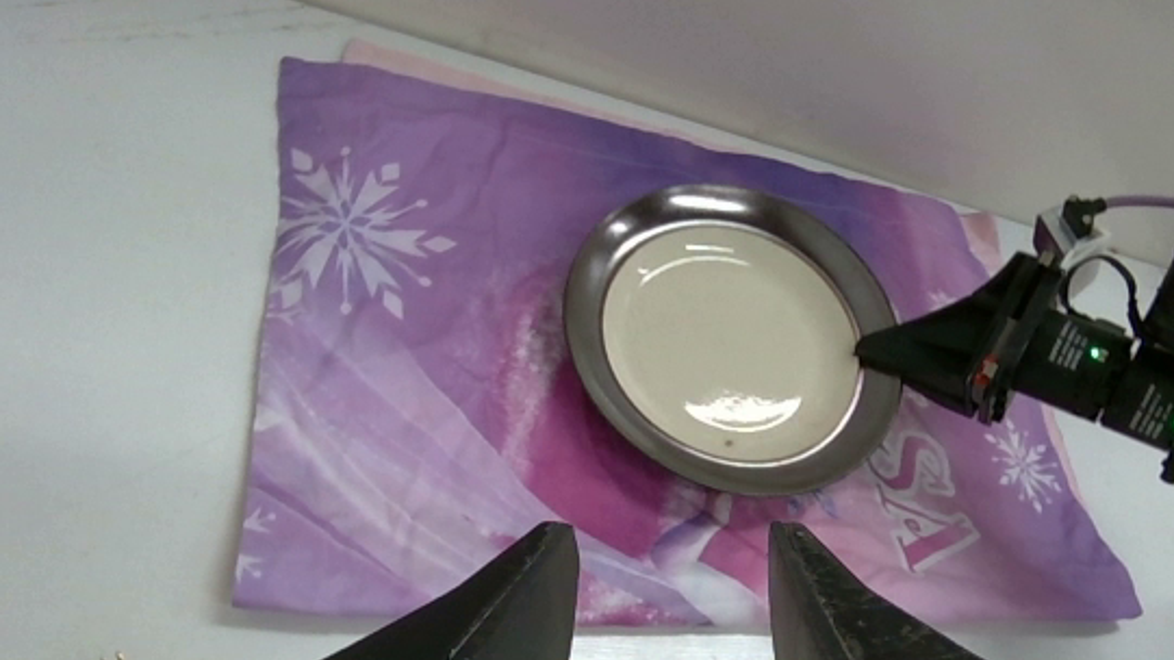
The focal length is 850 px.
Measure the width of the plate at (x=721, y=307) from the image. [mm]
~230 millimetres
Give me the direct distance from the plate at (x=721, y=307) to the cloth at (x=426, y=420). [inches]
~8.7 inches
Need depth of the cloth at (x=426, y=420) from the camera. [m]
~0.462 metres
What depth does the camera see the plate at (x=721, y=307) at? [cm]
~58.8 centimetres
